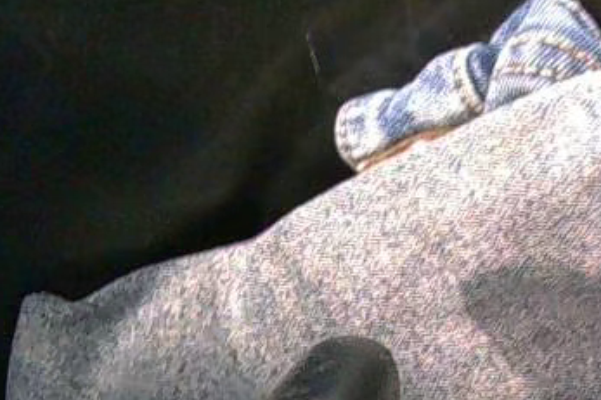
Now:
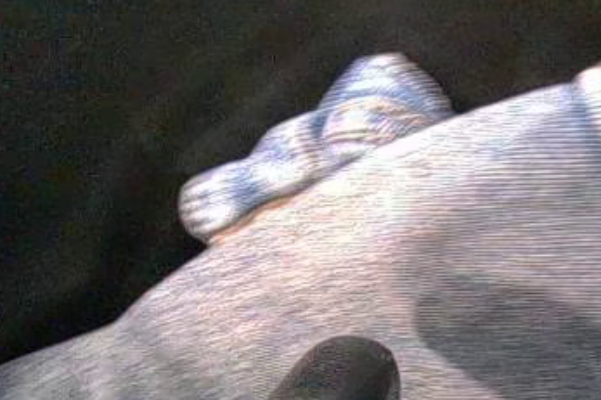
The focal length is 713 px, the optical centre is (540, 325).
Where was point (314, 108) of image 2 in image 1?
[488, 37]
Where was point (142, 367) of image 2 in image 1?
[281, 284]
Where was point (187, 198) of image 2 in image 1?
[343, 120]
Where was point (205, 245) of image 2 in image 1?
[354, 169]
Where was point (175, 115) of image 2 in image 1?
[339, 33]
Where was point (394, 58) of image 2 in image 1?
out of view
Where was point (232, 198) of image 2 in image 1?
[387, 125]
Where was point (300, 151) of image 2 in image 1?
[466, 82]
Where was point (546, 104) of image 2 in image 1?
out of view
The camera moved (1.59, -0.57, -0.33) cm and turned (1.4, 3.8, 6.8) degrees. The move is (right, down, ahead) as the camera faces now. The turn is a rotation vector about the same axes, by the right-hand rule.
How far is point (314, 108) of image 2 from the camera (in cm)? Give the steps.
Match in image 1: (488, 37)
Lens distortion: small
Corrected for the turn = (488, 37) rotated by (-1.4, -3.8, -6.8) degrees = (408, 66)
Parallax in x = 408 - 314 = 94 px
Pixels from centre = 408 - 540 = -132 px
Depth = (focal length · move right - pixels from centre · move ahead) / parallax = (713 · 1.59 - (-132) · (-0.33)) / 94 = (1133.67 - 43.56) / 94 = 1090.11 / 94 = 11.6 cm
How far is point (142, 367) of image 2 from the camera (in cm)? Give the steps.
Match in image 1: (281, 284)
Lens distortion: small
Corrected for the turn = (281, 284) rotated by (-1.4, -3.8, -6.8) degrees = (224, 335)
Parallax in x = 224 - 142 = 82 px
Pixels from centre = 224 - 540 = -316 px
Depth = (focal length · move right - pixels from centre · move ahead) / parallax = (713 · 1.59 - (-316) · (-0.33)) / 82 = (1133.67 - 104.28) / 82 = 1029.39 / 82 = 12.6 cm
